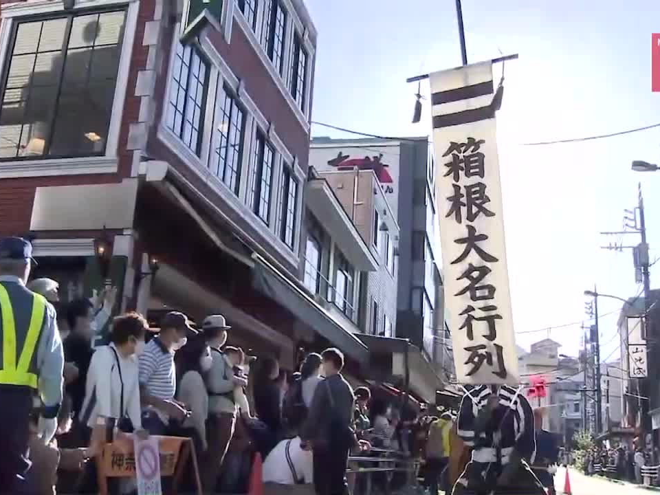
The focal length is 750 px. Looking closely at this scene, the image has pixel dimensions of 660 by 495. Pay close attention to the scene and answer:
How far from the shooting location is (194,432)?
7104 millimetres

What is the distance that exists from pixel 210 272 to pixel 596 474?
4225 cm

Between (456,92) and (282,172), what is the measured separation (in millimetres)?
7060

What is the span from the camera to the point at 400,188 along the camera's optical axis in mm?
38676

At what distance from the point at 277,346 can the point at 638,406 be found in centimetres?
3958

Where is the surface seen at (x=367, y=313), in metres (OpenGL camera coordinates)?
(1.39, -2.47, -27.97)

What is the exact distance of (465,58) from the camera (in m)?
10.1

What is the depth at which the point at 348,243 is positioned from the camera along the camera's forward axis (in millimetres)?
23165

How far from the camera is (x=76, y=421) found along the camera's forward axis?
6.28 meters

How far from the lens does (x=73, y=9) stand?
11.0m

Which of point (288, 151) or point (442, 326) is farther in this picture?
point (442, 326)

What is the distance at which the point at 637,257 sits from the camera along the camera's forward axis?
3885 centimetres

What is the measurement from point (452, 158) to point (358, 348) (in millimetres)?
8286

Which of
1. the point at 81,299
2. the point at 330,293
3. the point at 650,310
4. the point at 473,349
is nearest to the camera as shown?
the point at 81,299

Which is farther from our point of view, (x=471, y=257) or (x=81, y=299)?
(x=471, y=257)

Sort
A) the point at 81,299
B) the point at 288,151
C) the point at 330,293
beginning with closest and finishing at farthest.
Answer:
the point at 81,299
the point at 288,151
the point at 330,293

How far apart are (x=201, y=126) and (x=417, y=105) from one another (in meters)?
3.67

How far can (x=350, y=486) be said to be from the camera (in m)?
9.70

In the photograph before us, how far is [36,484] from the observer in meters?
4.75

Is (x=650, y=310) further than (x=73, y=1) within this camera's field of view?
Yes

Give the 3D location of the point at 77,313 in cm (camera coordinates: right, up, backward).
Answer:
(-225, -59, -664)

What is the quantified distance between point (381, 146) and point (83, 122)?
96.9 feet

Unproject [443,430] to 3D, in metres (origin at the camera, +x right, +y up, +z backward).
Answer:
(2.13, -3.46, -14.24)
